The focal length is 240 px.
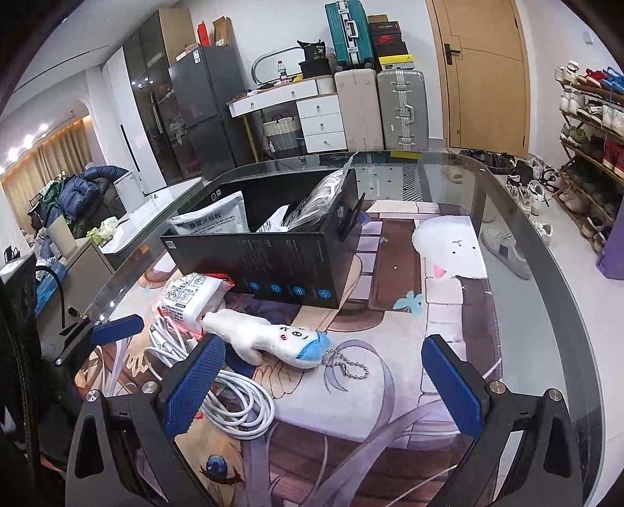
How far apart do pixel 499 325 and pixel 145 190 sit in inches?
152.21

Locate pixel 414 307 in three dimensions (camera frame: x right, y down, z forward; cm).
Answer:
(7.3, 3.0, 18.1)

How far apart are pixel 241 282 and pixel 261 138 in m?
2.391

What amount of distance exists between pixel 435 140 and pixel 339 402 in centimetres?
236.7

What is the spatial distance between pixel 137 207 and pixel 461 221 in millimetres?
1494

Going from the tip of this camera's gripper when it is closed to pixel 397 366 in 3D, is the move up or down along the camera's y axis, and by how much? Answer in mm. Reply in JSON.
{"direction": "down", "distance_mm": 29}

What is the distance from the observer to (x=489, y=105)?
1.382 m

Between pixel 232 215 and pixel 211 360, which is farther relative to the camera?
pixel 232 215

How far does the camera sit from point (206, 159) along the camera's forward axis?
6.813 ft

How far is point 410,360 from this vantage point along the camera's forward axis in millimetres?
148

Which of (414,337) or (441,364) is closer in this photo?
(441,364)

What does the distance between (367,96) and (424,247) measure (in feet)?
5.616

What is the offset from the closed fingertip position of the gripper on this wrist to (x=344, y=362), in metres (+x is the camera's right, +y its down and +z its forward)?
(0.013, 0.028, 0.028)

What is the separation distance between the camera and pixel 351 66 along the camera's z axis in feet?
4.196

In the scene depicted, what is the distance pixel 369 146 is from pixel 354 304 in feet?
5.994

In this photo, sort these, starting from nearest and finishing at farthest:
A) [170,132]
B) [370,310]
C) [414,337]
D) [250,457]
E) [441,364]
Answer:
[441,364], [250,457], [414,337], [370,310], [170,132]

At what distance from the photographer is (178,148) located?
210.6 centimetres

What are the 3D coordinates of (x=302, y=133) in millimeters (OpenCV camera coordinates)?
(-180, -1173, 1815)

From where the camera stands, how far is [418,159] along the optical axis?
48.8 cm

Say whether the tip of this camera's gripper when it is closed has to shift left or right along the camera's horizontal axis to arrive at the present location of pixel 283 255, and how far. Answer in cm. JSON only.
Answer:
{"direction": "left", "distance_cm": 2.9}

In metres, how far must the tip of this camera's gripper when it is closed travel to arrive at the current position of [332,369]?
0.041

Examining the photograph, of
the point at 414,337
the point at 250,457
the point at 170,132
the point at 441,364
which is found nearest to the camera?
the point at 441,364

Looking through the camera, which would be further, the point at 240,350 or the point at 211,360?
the point at 240,350

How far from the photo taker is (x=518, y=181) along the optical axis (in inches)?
41.50

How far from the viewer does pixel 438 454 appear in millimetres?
96

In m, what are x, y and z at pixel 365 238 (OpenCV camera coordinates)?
(0.046, -0.034, 0.258)

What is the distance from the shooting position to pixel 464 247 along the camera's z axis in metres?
0.219
